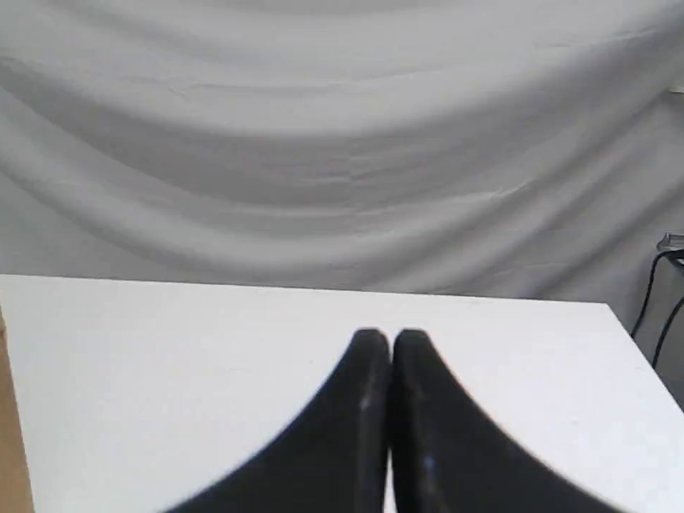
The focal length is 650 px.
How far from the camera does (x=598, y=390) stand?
1.790 feet

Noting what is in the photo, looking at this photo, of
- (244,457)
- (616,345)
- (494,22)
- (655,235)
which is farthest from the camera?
(655,235)

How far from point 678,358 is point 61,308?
3.540 ft

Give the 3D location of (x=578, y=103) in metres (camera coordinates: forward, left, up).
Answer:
(1.198, -0.451, 0.292)

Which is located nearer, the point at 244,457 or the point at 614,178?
the point at 244,457

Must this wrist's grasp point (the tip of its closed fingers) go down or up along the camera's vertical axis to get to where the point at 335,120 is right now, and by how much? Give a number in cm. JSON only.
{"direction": "up", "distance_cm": 27.8}

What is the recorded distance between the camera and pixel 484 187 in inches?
50.29

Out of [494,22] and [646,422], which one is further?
[494,22]

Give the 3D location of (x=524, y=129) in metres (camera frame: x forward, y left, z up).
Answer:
(1.218, -0.351, 0.245)

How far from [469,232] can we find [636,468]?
2.901ft

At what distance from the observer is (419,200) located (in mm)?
1288

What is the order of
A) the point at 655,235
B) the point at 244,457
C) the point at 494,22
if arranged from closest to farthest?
the point at 244,457
the point at 494,22
the point at 655,235

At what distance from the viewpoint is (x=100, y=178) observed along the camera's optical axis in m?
1.318

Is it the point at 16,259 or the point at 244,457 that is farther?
the point at 16,259

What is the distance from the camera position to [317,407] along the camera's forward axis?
88mm

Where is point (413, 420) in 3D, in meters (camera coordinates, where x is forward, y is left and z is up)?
(0.084, -0.009, -0.021)

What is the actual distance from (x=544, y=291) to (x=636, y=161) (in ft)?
1.079

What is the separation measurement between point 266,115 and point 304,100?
0.078m

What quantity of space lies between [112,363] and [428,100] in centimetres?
80.4

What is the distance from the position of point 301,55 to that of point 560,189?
577 millimetres

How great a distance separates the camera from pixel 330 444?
77 millimetres

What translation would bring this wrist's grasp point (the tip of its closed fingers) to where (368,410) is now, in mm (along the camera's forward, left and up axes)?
(-36, 6, 3)

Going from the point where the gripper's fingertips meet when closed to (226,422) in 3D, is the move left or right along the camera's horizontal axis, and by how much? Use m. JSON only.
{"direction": "left", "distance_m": 0.094}

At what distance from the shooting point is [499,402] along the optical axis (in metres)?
0.525

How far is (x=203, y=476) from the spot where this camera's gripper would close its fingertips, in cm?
36.2

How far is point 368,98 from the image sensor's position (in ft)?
3.903

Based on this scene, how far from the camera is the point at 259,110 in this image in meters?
1.210
